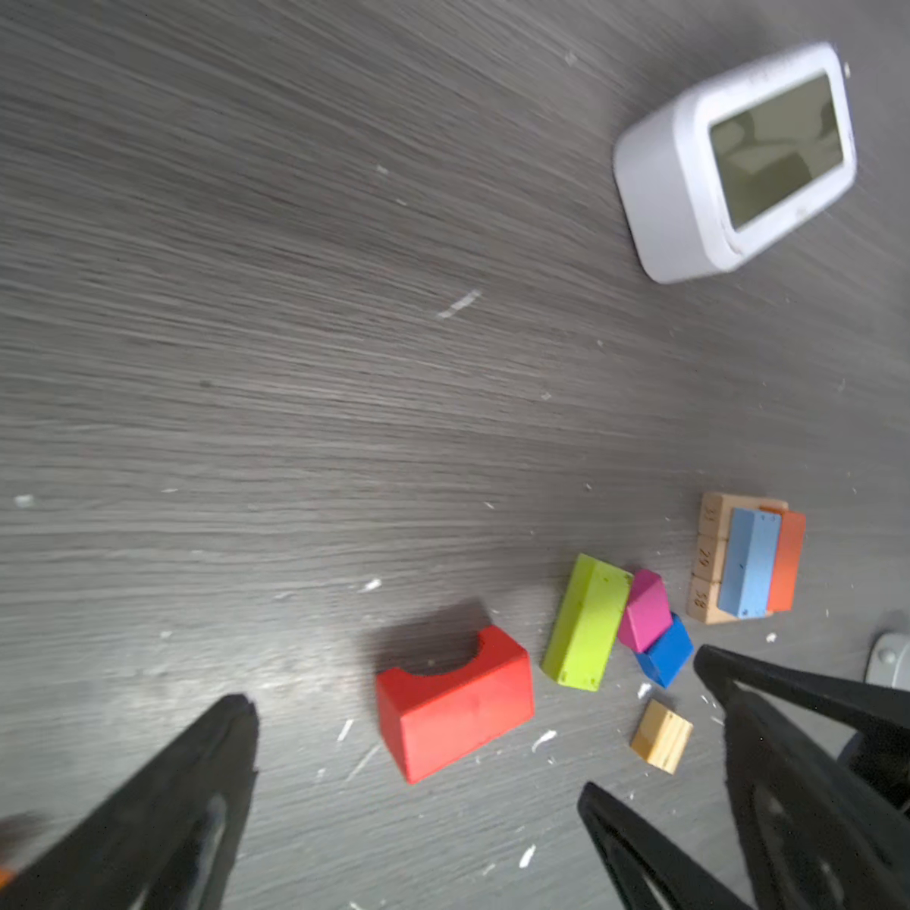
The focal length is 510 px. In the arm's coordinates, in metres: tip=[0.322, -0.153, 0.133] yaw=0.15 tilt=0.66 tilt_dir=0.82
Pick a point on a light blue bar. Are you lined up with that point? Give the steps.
Light blue bar: pixel (748, 563)
Going straight down, the gripper lands at: (313, 555)
Gap right in the image ≈ 0.246 m
Gap up in the image ≈ -0.036 m
Image right, in the arm's axes = (cos(yaw), sin(yaw)) = (cos(0.15), sin(0.15)) = (0.989, 0.149)
Image up, in the arm's axes = (-sin(yaw), cos(yaw)) = (-0.149, 0.989)
Move = gap right × image right + gap up × image up = 0.246 × (0.989, 0.149) + (-0.036) × (-0.149, 0.989) = (0.249, 0.001) m
Target = tip + move = (0.322, -0.153) + (0.249, 0.001) = (0.571, -0.152) m
Length of the move = √(0.249² + 0.001²) = 0.249 m
Lined up (within 0.02 m)? 0.249 ≥ 0.02, so no
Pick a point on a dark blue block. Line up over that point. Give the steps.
Dark blue block: pixel (665, 654)
Going straight down, the gripper lands at: (313, 555)
Gap right in the image ≈ 0.191 m
Gap up in the image ≈ -0.080 m
Image right, in the arm's axes = (cos(yaw), sin(yaw)) = (cos(0.15), sin(0.15)) = (0.989, 0.149)
Image up, in the arm's axes = (-sin(yaw), cos(yaw)) = (-0.149, 0.989)
Move = gap right × image right + gap up × image up = 0.191 × (0.989, 0.149) + (-0.080) × (-0.149, 0.989) = (0.201, -0.051) m
Target = tip + move = (0.322, -0.153) + (0.201, -0.051) = (0.523, -0.204) m
Length of the move = √(0.201² + (-0.051)²) = 0.207 m
Lined up before moving (within 0.02 m)? 0.207 ≥ 0.02, so no
